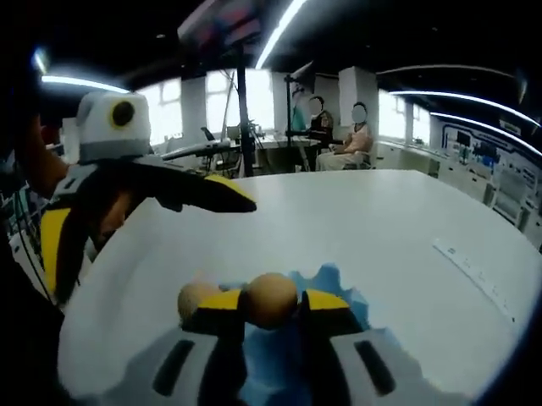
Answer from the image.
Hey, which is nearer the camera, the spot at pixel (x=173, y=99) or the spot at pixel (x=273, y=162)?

The spot at pixel (x=273, y=162) is in front.

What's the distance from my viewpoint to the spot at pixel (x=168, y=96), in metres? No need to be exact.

Its depth is about 3.2 m.

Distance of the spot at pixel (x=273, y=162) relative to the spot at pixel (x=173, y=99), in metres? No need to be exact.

Straight line: 3.4 m.

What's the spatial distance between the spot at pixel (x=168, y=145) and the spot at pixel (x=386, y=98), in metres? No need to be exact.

Close to 6.2 m.

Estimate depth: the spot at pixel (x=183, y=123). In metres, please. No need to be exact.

Depth: 3.5 m.

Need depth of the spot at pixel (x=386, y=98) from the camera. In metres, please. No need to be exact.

The spot at pixel (x=386, y=98) sits about 3.7 m away.

